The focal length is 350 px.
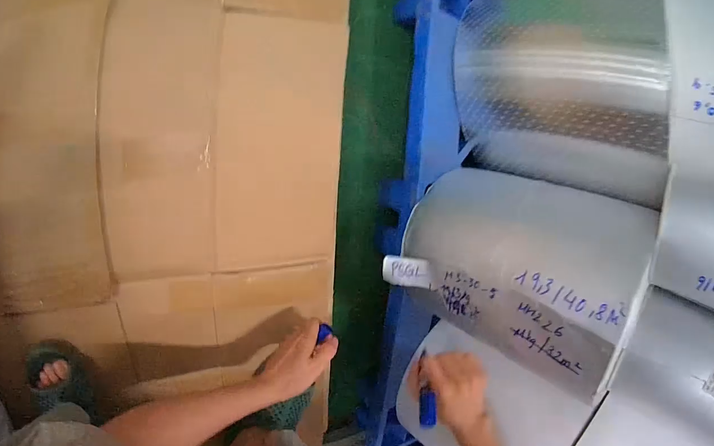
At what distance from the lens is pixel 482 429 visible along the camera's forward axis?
353 mm

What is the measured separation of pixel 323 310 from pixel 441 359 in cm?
19.2

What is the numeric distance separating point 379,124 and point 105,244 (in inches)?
18.22

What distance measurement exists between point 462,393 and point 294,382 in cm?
19.4

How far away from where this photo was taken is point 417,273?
1.613ft

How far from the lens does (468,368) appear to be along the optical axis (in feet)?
1.245

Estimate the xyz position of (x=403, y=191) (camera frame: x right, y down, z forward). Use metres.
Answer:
(0.077, -0.052, 0.566)

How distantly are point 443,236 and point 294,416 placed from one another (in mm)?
340

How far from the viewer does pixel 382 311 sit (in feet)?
2.070

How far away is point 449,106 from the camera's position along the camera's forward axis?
1.776 feet

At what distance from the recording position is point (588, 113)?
360 mm

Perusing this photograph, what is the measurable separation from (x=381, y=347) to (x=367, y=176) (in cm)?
32.3

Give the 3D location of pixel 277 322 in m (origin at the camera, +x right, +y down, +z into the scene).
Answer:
(-0.110, 0.137, 0.461)

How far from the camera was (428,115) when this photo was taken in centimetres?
52.6

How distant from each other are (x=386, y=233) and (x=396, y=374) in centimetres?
27.2

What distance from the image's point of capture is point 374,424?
670 mm

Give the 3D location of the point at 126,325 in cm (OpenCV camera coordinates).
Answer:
(-28.6, 12.1, 35.0)

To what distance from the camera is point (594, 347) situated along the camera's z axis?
0.279 meters
